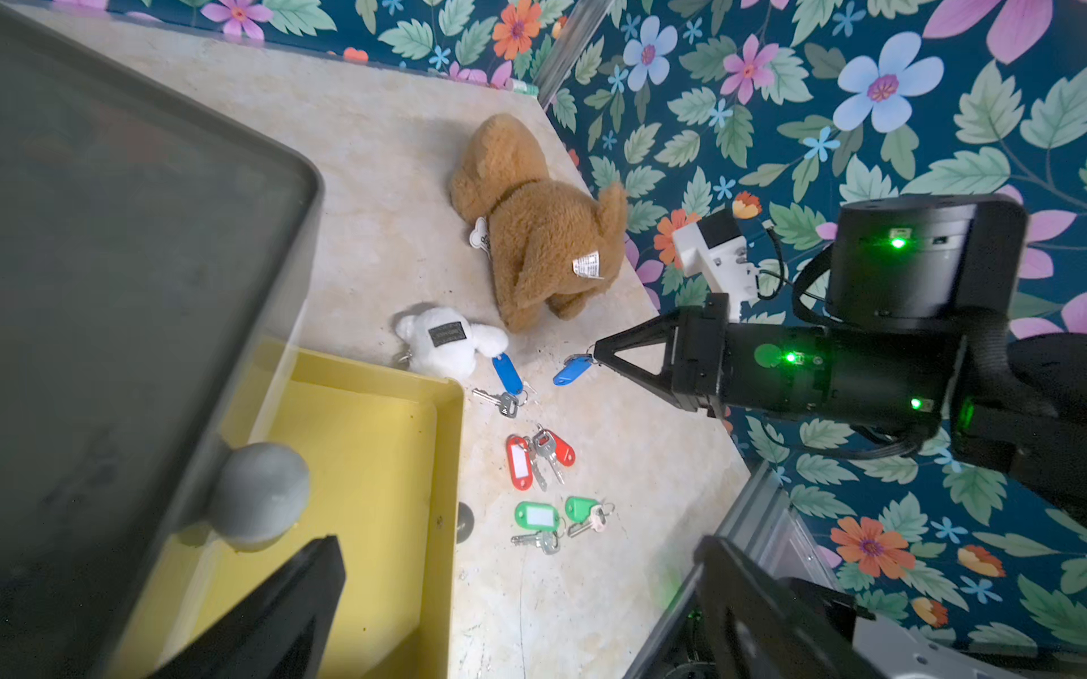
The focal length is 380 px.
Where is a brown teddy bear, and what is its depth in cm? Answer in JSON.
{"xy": [549, 224], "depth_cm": 37.1}
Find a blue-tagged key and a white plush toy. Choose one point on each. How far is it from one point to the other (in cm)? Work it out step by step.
Blue-tagged key: at (504, 366), depth ≈ 41.6 cm
White plush toy: at (443, 340), depth ≈ 34.5 cm
Difference across the image ≈ 5.7 cm
Depth difference = 41.6 - 34.5 = 7.1 cm
Distance = sqrt(difference across the image^2 + depth difference^2) = sqrt(5.7^2 + 7.1^2) = 9.1 cm
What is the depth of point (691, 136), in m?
0.58
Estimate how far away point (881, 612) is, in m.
0.57
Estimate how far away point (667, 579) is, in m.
0.42
